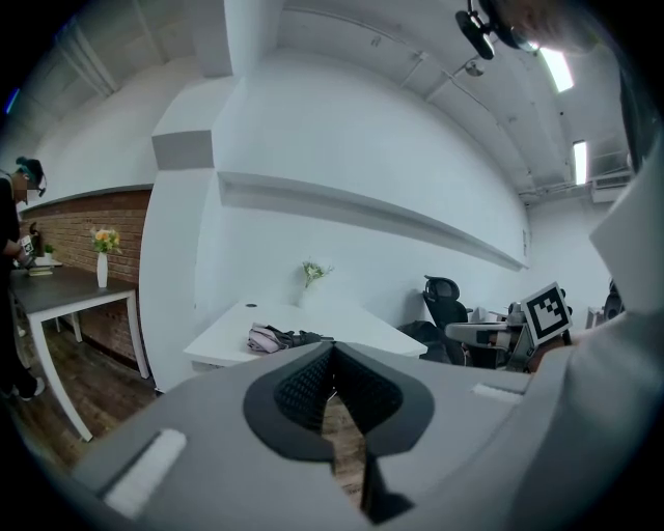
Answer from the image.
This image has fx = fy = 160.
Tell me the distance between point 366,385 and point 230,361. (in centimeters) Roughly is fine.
42 centimetres

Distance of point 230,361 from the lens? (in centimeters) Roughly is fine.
32 centimetres

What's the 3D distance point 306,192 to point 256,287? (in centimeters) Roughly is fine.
67 centimetres

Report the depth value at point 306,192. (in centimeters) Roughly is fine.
94 centimetres

